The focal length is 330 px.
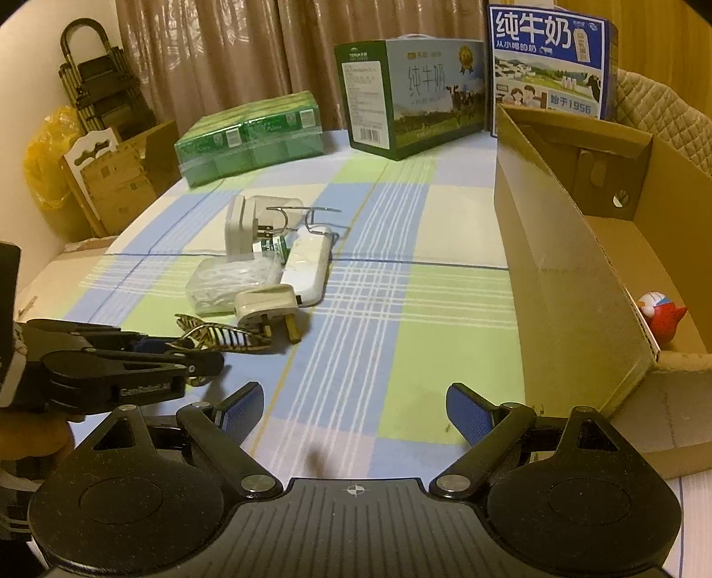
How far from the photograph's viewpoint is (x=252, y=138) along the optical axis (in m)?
0.505

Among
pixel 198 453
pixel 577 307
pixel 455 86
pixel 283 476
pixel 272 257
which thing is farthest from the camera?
pixel 455 86

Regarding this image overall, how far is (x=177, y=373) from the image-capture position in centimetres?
16.5

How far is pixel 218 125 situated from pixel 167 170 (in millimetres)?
753

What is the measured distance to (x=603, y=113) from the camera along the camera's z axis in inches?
13.72

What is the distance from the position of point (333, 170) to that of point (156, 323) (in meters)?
0.351

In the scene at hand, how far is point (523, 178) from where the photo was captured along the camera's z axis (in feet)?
0.680

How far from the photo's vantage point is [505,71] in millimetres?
441

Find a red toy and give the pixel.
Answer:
[663, 311]

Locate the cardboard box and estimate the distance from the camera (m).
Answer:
(574, 249), 0.121 m

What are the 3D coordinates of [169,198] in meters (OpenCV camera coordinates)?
(-0.349, -0.206, 0.536)

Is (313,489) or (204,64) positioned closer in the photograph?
(313,489)

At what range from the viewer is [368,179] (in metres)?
0.457

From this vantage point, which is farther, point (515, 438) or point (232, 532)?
point (515, 438)

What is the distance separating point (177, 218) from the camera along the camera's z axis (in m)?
0.468

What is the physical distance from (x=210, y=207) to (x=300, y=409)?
39.0 cm

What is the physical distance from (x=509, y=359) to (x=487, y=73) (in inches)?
23.50

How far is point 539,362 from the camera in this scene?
0.564 ft

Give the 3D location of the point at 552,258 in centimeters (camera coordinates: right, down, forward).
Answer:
(10.4, -2.6, 15.3)
